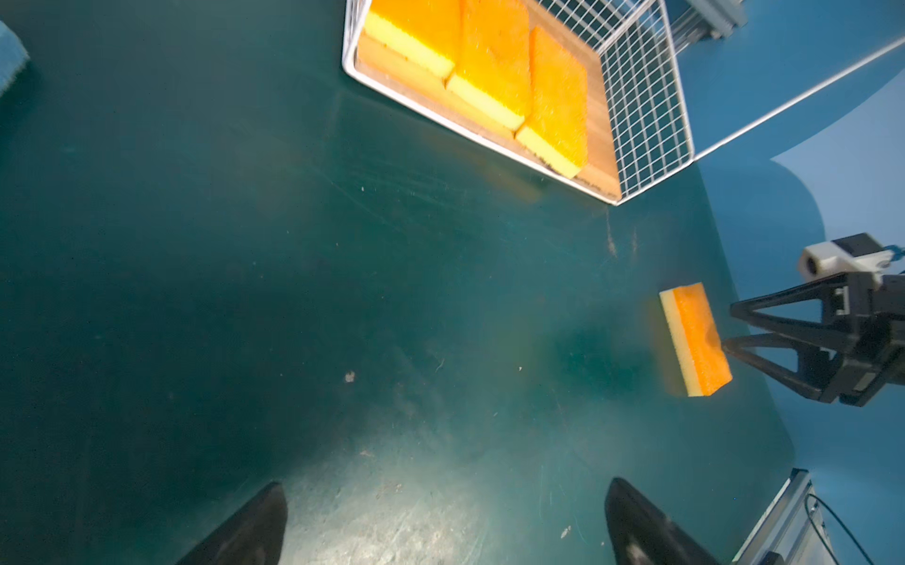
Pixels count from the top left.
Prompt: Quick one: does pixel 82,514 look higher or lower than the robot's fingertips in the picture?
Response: lower

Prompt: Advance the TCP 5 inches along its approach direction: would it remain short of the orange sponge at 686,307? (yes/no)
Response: yes

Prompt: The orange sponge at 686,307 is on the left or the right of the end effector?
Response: right

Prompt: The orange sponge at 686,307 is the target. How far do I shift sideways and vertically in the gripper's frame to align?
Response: right: 10.6 inches, down: 3.2 inches

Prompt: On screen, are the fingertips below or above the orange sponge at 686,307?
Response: below

